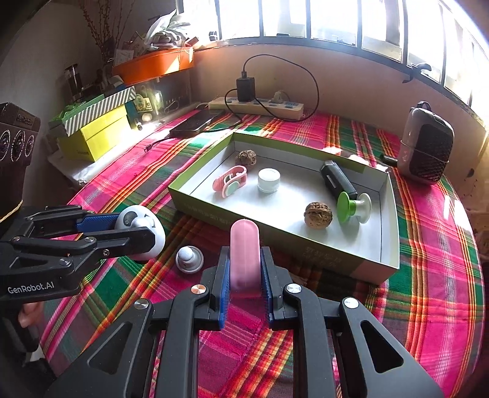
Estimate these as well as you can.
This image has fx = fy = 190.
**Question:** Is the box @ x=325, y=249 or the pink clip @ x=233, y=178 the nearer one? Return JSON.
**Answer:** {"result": "box"}

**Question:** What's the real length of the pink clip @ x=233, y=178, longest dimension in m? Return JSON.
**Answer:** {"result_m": 0.045}

